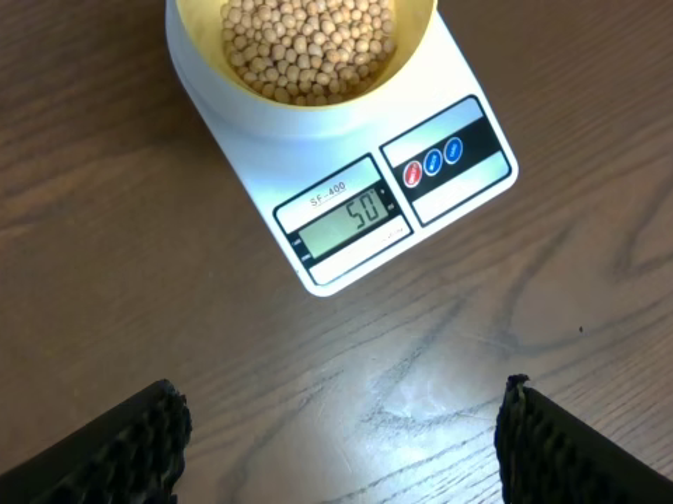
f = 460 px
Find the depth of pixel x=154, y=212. I'd say 282 mm.
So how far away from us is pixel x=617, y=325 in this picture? That's 299 mm.
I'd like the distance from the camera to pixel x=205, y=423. It's roughly 285 mm from the lens.
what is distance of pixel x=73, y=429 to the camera Depth: 281 mm.
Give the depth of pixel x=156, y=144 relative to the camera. About 282 mm.
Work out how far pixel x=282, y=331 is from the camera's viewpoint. 287 mm or so.
